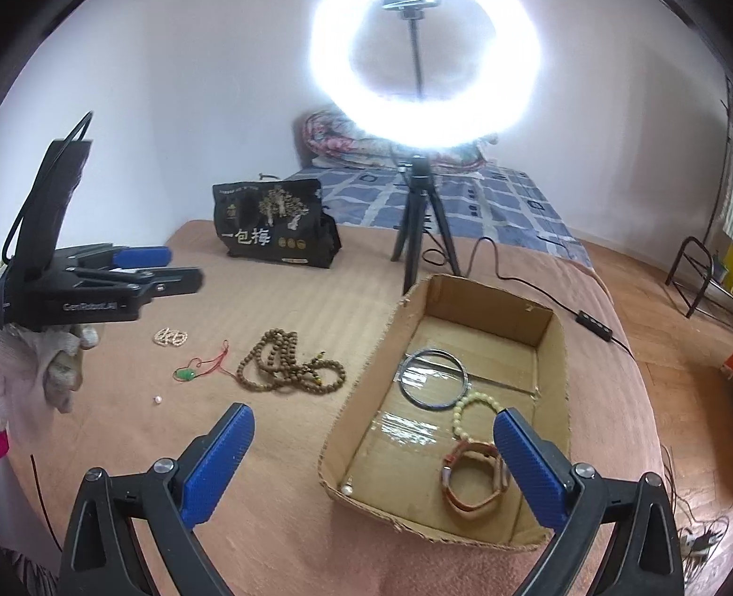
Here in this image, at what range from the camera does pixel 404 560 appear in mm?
152

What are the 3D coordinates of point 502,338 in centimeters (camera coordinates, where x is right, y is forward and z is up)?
(16.8, 32.8, -4.8)

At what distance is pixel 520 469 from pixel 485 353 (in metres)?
0.25

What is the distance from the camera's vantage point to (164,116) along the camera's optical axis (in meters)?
0.47

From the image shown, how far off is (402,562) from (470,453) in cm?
11.3

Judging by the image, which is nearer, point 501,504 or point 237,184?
point 501,504

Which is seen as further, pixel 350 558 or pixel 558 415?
pixel 558 415

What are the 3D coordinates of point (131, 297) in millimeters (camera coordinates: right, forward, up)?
(-127, 119, 3)

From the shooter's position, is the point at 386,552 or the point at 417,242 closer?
the point at 386,552

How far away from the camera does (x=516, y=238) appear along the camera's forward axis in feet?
1.94

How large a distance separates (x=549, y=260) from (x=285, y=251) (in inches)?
19.63

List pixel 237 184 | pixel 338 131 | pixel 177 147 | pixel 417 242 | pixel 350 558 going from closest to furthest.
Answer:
pixel 350 558 < pixel 417 242 < pixel 237 184 < pixel 177 147 < pixel 338 131

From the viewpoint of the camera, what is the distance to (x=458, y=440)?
23.1 centimetres

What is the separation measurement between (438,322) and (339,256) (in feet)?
0.76

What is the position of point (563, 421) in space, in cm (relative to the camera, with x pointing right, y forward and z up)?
(16.4, 18.2, -9.9)

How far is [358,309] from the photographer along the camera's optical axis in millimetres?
390

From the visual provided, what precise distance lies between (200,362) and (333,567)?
28.1 centimetres

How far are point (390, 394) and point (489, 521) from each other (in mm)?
157

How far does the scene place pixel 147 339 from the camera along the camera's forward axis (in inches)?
13.75

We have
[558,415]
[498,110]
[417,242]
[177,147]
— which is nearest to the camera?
[558,415]

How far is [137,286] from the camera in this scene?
0.418 feet

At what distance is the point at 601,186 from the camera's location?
1.15 metres

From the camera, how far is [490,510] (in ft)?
0.57
